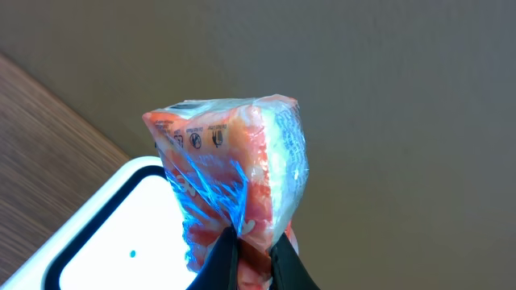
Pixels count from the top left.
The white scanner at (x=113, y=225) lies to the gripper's left.
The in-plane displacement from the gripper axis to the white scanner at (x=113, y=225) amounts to 0.077 meters to the left and 0.028 meters down.
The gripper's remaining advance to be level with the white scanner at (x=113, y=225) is 0.038 meters.
